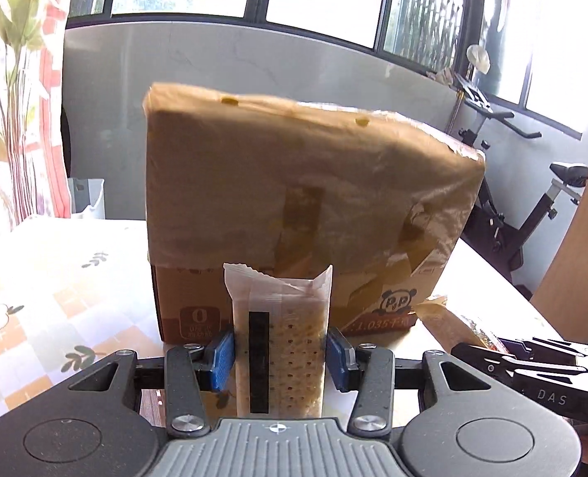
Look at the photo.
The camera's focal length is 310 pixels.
Question: From where this photo was taken, how far away is the surface at (197, 41)?
A) 1.936m
B) 3.322m
C) 5.698m
D) 1.129m
Answer: D

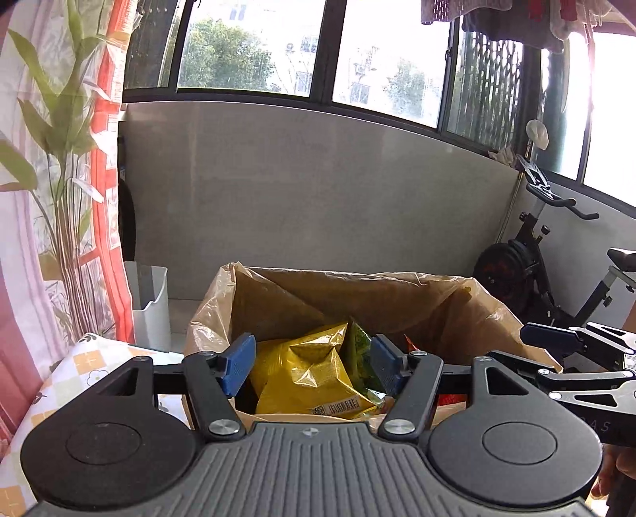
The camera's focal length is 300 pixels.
Question: From where this photo was taken, how far away is the surface at (541, 286)?
A) 1.197m
B) 2.225m
Answer: A

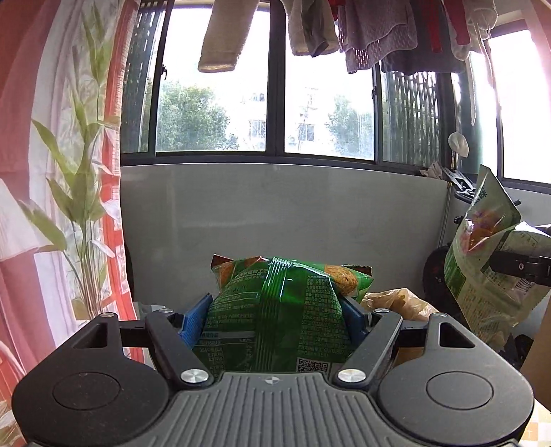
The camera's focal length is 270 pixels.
Question: From where this photo was taken, how far away is the surface at (59, 164)?
A) 0.381m
B) 0.206m
Answer: A

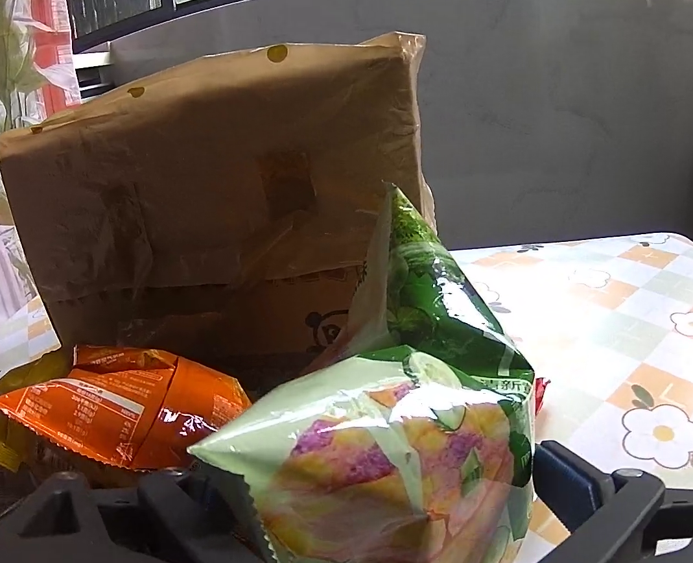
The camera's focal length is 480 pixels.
Question: From where this photo was taken, how far away is the surface at (53, 183)?
A) 0.153m
B) 0.517m
C) 0.282m
Answer: C

